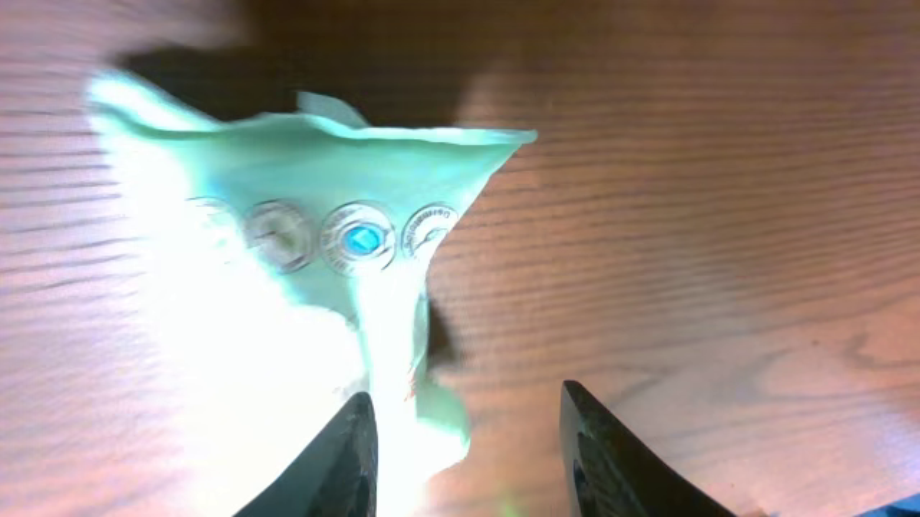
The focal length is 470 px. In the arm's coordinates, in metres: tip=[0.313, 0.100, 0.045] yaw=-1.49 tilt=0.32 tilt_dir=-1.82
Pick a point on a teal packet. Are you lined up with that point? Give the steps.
Teal packet: at (324, 198)
Where the gripper would land: (402, 283)
Gap right in the picture ~ -0.019 m
Gap up in the picture ~ 0.039 m
Picture right, in the arm's axes = (cos(yaw), sin(yaw)) = (cos(-1.49), sin(-1.49)) = (0.081, -0.997)
Picture up, in the arm's axes = (-sin(yaw), cos(yaw)) = (0.997, 0.081)
Move = gap right * picture right + gap up * picture up = -0.019 * (0.081, -0.997) + 0.039 * (0.997, 0.081) = (0.037, 0.022) m
Target = tip + move = (0.313, 0.100) + (0.037, 0.022) = (0.350, 0.122) m
Distance to move = sqrt(0.037**2 + 0.022**2) = 0.043 m
Lined up (within 0.02 m)? 0.043 >= 0.02, so no
